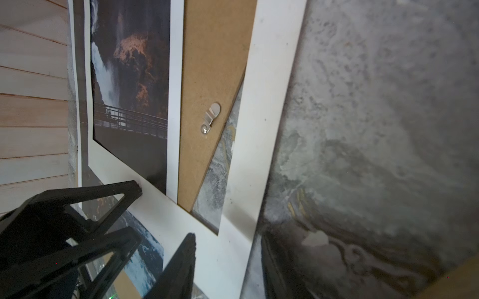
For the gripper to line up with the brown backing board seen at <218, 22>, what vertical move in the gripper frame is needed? up by 11 cm
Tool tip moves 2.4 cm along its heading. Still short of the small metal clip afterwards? yes
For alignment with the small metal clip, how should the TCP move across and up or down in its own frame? left by 1 cm, up by 6 cm
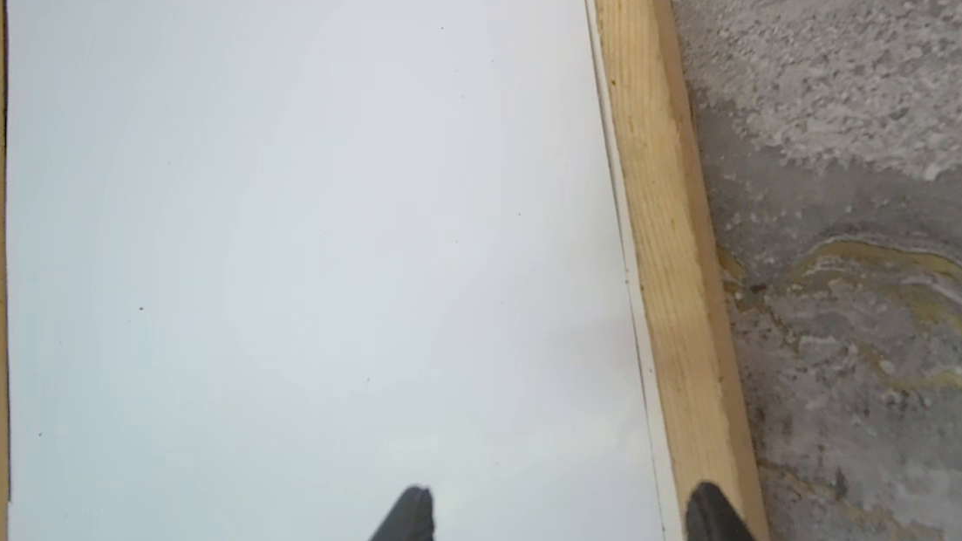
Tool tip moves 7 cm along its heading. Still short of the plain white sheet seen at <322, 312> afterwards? yes
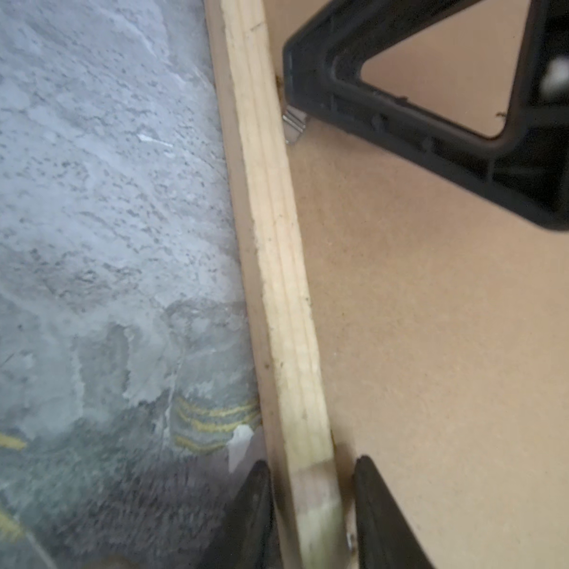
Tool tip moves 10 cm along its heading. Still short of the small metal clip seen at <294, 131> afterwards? no
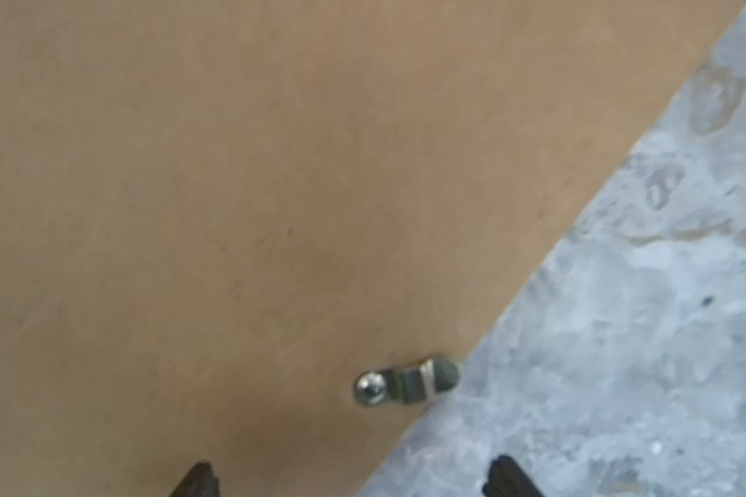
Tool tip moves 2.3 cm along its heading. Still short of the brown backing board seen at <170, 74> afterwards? yes
